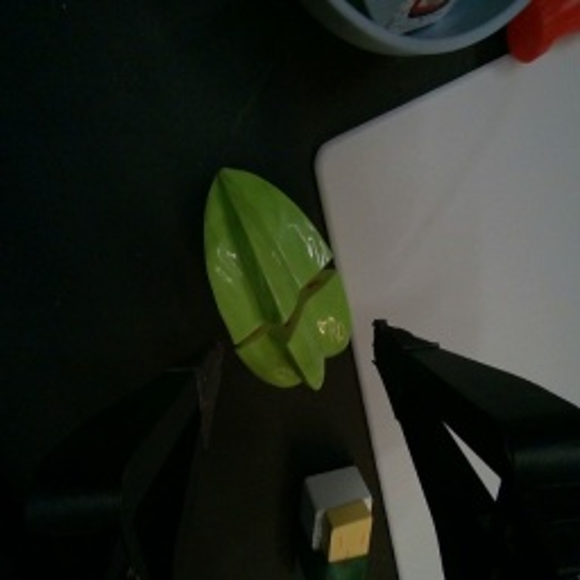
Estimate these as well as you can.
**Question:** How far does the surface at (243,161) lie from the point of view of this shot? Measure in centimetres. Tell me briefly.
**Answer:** I'd say 15.2 centimetres.

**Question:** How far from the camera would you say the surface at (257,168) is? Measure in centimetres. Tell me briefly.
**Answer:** Estimated at 15.4 centimetres.

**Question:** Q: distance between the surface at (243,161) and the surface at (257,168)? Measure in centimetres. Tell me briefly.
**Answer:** 0.6 centimetres or so.

